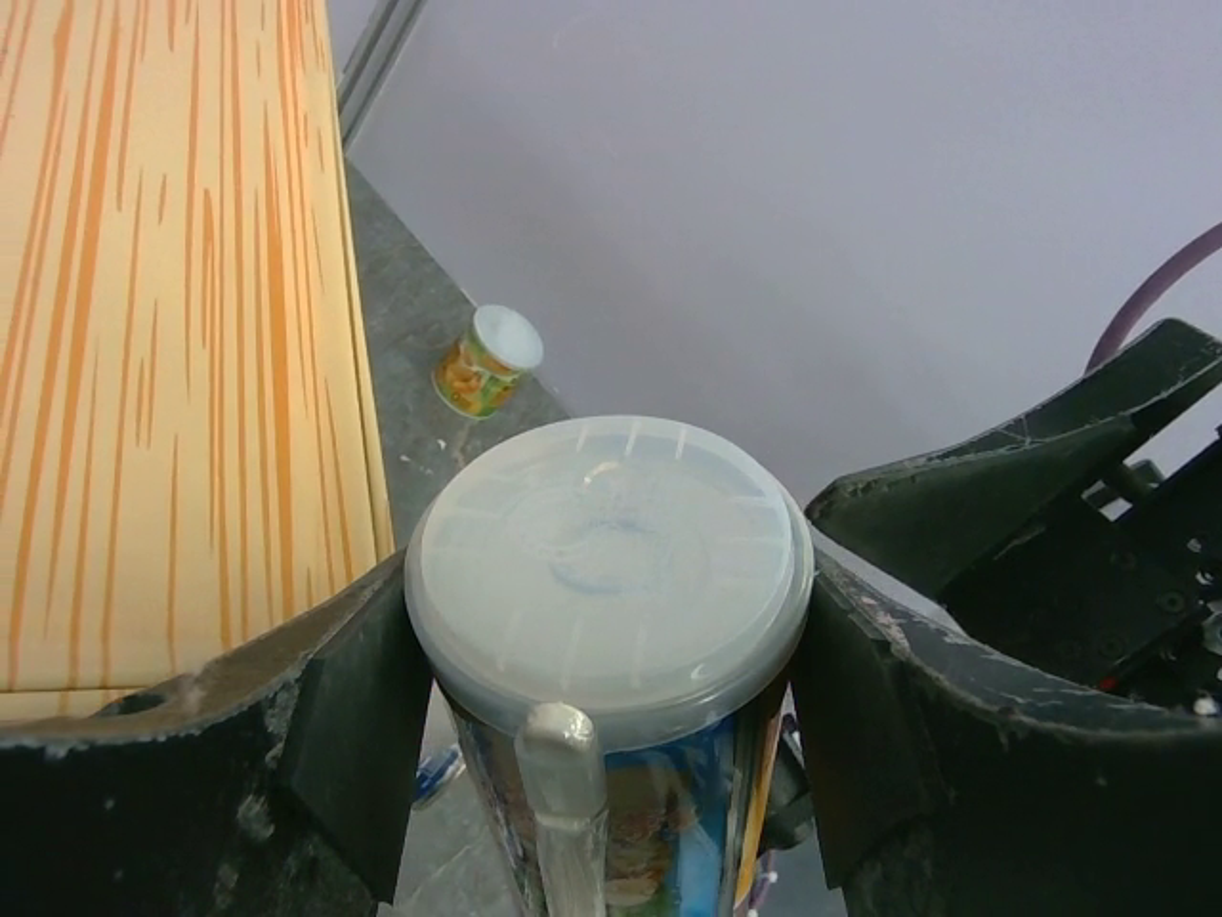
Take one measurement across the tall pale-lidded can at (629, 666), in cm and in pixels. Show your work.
Real span ≈ 5.0 cm
Opposite edges: (434, 666), (783, 666)
Apparent span = 783 − 434 = 349 px
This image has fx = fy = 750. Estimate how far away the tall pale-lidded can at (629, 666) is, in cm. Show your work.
Distance = focal length × real span / apparent span = 750 × 5.0 / 349 = 10.7 cm
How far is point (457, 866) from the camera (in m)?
0.474
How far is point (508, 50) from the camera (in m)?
0.766
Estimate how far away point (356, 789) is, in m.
0.098
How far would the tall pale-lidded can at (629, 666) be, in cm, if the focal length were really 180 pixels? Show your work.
Distance = focal length × real span / apparent span = 180 × 5.0 / 349 = 2.6 cm
